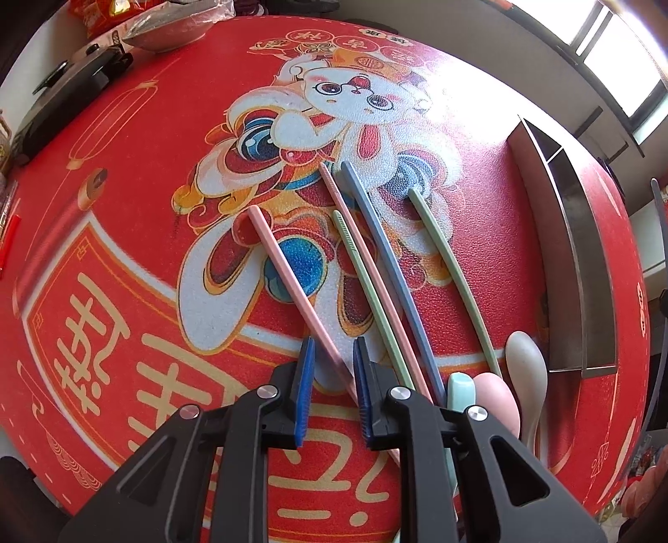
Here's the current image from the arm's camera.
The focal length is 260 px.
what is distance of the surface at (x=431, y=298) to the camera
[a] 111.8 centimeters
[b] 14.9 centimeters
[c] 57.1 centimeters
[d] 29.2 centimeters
b
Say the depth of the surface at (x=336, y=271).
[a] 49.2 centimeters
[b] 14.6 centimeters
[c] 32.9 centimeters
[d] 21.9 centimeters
b
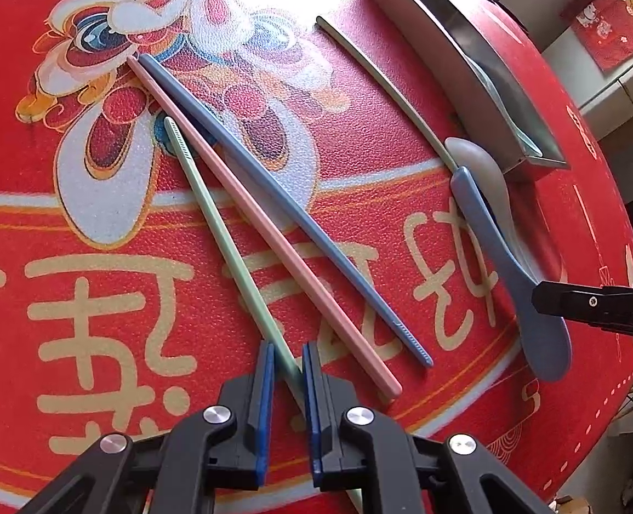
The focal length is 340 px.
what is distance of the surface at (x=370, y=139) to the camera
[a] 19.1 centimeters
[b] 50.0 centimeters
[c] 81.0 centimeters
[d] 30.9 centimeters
a
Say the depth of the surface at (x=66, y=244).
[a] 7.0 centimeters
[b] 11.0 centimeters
b
